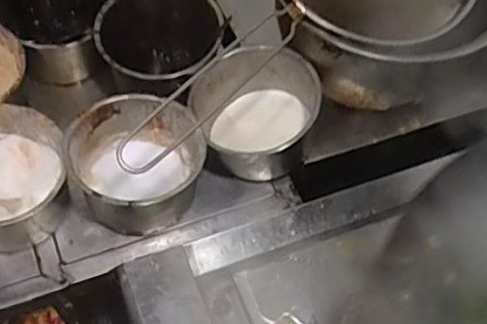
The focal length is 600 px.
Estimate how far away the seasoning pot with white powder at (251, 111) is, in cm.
72.1
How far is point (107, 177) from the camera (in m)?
0.66
